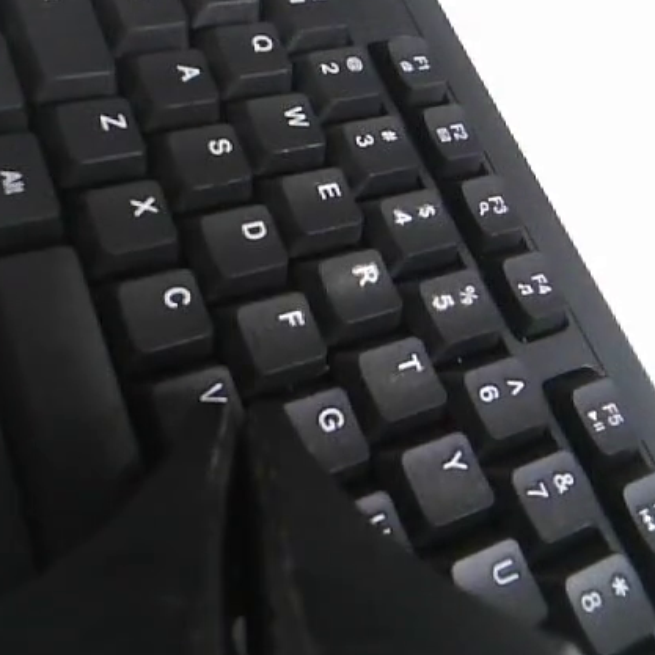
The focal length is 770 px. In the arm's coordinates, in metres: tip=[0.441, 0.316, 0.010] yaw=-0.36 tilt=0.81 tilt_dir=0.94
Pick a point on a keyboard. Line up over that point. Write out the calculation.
Keyboard: pixel (143, 179)
Spot straight below the gripper: (229, 503)
Offset right in the image ≈ -0.017 m
Offset up in the image ≈ 0.060 m
Image right, in the arm's axes = (cos(yaw), sin(yaw)) = (cos(-0.36), sin(-0.36)) = (0.936, -0.352)
Image up, in the arm's axes = (-sin(yaw), cos(yaw)) = (0.352, 0.936)
Move = offset right · image right + offset up · image up = -0.017 · (0.936, -0.352) + 0.060 · (0.352, 0.936) = (0.005, 0.062) m
Goal = tip + move = (0.441, 0.316) + (0.005, 0.062) = (0.446, 0.378) m
Distance to move = √(0.005² + 0.062²) = 0.062 m
Lined up already (within 0.02 m)? 0.062 ≥ 0.02, so no
